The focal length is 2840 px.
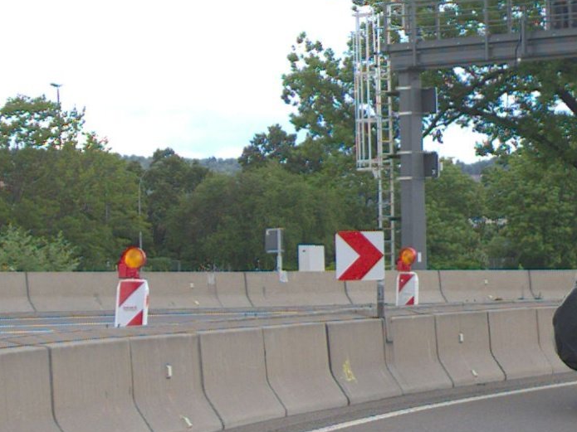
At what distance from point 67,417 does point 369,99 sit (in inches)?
2372

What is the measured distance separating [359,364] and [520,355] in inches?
234

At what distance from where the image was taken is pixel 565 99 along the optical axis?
74702mm

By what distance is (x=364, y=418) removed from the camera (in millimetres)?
25292

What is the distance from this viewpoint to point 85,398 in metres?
19.6

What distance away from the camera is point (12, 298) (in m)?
50.6

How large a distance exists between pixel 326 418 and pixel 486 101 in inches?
2095

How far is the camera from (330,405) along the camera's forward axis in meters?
25.9

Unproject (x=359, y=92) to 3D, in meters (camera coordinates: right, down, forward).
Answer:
(1.95, -3.38, 78.25)

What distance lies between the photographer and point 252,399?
78.1 ft

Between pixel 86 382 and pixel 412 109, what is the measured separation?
195 feet

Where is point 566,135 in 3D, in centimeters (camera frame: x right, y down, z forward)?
(771, -222, 7899)

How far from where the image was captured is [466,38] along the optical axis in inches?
2961

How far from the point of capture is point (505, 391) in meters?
30.2

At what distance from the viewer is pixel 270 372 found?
968 inches

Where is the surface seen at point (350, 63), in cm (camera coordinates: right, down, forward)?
(170, -413, 7741)

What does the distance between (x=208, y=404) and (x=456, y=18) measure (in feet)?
172
